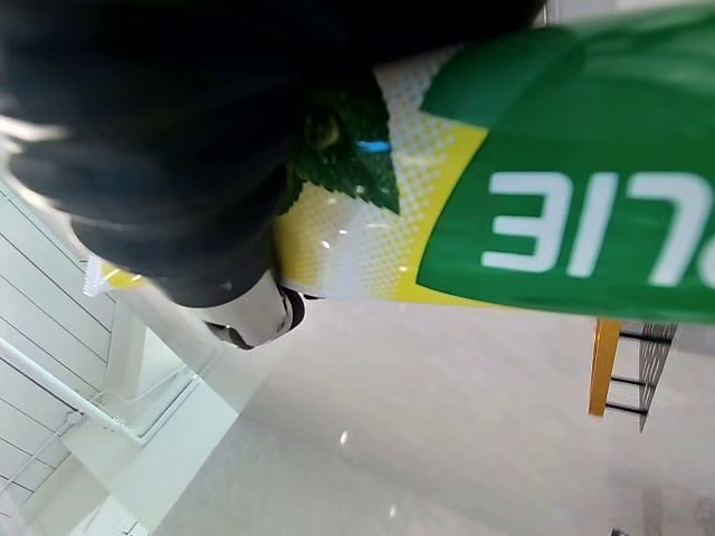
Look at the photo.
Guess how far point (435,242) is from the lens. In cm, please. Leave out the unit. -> 9.2
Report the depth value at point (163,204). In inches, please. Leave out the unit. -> 2.4
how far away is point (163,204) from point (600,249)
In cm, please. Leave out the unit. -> 9.0
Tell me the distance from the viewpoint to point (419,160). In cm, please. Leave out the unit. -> 8.4
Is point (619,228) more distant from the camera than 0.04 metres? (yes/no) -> yes
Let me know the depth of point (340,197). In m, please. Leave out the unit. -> 0.096
